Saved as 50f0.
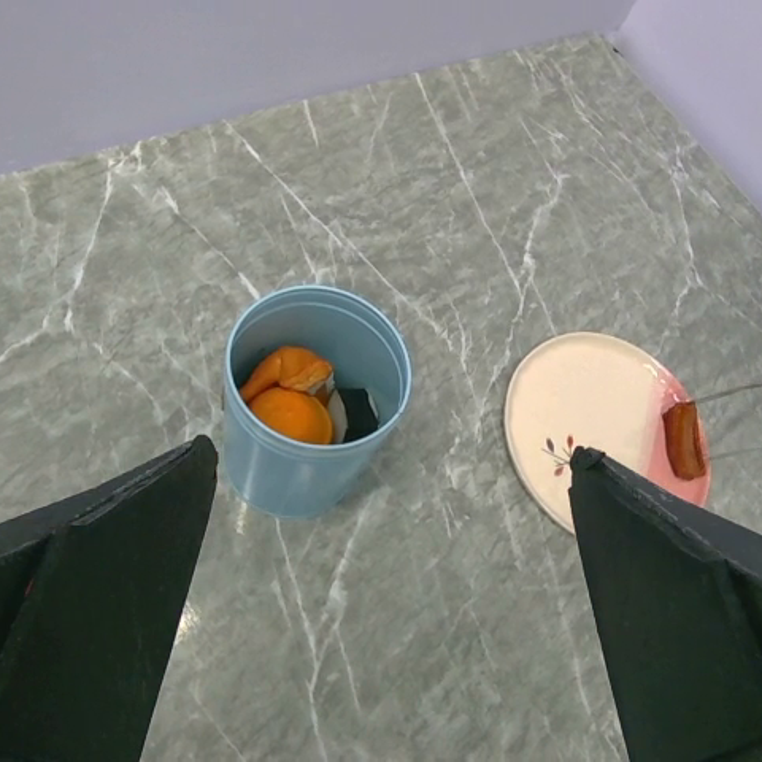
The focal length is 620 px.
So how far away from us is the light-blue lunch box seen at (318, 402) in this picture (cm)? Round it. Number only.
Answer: 41
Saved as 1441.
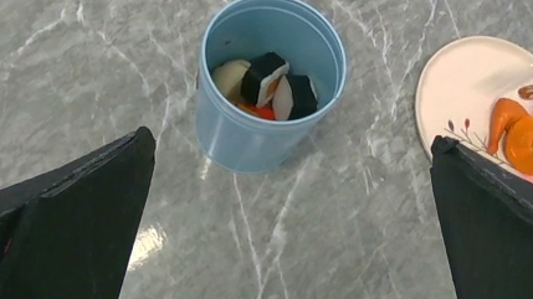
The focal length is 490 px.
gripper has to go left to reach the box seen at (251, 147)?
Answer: Yes.
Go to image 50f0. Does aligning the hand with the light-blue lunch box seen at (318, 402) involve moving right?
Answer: No.
